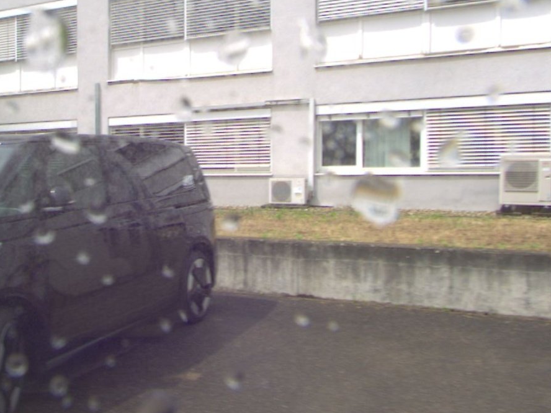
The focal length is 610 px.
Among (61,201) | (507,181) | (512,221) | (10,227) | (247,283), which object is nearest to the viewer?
(10,227)

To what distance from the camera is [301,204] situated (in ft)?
42.9

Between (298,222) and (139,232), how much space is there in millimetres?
5446

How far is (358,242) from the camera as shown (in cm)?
792

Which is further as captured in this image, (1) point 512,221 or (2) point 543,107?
(2) point 543,107

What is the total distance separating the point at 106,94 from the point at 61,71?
5.68ft

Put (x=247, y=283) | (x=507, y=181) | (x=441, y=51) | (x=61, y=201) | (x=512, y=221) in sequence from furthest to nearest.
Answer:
(x=441, y=51)
(x=507, y=181)
(x=512, y=221)
(x=247, y=283)
(x=61, y=201)

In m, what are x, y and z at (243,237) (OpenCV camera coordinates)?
(-0.45, 0.40, 8.23)

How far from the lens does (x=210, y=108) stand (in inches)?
548

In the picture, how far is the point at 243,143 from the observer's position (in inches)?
546

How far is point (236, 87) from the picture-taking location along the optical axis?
1376 centimetres

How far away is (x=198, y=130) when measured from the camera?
46.6 feet

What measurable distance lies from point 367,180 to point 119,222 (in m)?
8.67

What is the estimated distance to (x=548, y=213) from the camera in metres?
11.5

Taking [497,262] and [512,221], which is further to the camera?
[512,221]

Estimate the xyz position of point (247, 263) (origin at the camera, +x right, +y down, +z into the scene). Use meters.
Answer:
(-0.39, 0.71, 8.02)

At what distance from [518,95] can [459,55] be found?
125 cm

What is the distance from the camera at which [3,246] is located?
366 centimetres

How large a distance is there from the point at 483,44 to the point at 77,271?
1028 centimetres

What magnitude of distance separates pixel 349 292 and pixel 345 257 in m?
0.40

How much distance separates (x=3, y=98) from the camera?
15.9 meters

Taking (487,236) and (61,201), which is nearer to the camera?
(61,201)

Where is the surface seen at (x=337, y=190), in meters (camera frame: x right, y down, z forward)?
(1.24, -0.33, 13.21)
